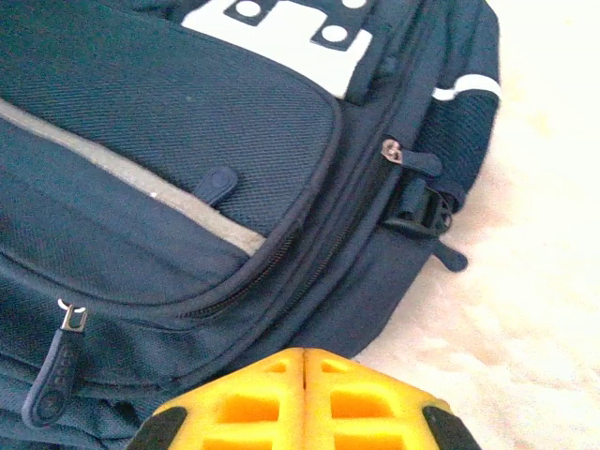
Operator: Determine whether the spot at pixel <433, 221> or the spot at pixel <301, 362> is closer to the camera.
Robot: the spot at pixel <301, 362>
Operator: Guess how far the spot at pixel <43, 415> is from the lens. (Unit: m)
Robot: ~0.116 m
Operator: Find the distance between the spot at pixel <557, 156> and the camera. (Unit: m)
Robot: ~0.292 m
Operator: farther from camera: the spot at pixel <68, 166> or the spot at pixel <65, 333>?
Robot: the spot at pixel <68, 166>
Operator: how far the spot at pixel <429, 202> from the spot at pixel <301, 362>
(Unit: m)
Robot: ~0.150 m
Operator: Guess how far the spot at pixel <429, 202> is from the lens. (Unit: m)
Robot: ~0.205 m
